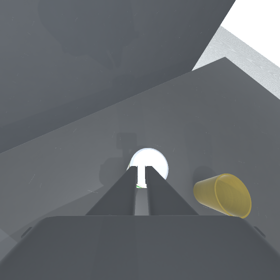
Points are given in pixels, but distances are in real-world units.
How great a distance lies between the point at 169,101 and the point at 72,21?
341 millimetres

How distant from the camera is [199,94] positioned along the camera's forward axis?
1.525 feet

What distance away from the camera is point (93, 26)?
282 mm

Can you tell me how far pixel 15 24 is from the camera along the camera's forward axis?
20.9 cm

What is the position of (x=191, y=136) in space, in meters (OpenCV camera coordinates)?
(0.175, -0.011, 0.368)

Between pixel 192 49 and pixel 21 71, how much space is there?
2.562 feet

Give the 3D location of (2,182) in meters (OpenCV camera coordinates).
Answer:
(-0.293, 0.090, 0.232)

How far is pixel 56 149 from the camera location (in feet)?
0.907

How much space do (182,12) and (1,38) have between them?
546mm

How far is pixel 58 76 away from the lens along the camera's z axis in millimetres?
323

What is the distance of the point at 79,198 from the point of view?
0.803 feet

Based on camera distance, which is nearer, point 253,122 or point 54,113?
point 54,113

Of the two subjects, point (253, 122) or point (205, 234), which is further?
point (253, 122)

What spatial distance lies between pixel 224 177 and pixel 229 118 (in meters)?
0.303

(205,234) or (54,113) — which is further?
(54,113)

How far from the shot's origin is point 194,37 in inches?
21.86

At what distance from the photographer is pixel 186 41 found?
54.5 cm
